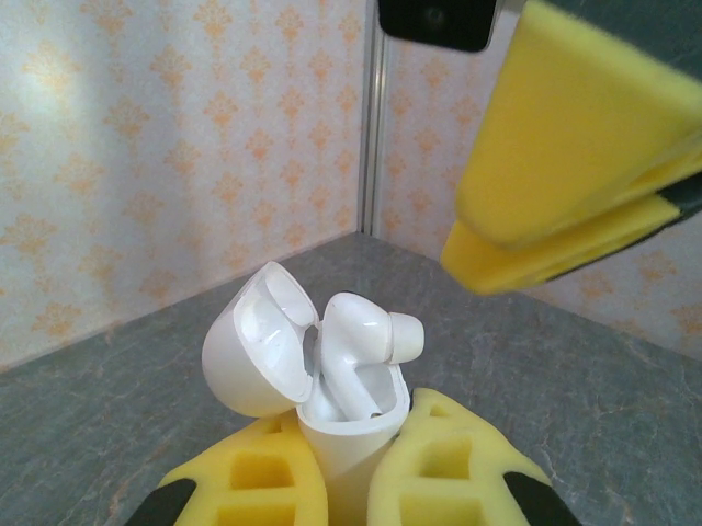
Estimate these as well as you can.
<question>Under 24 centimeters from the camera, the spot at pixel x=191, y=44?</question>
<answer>no</answer>
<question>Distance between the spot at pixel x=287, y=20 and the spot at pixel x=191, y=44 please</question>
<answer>179 millimeters</answer>
